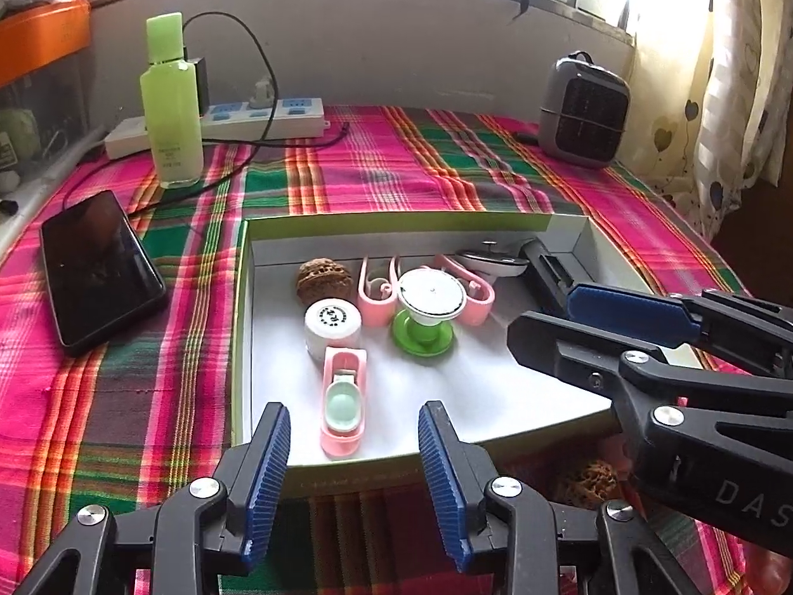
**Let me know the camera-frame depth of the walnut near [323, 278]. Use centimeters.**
about 19.9 cm

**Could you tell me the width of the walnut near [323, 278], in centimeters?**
about 2.9 cm

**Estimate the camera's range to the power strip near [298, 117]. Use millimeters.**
about 373 mm

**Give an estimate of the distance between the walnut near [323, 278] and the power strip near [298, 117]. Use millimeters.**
about 260 mm

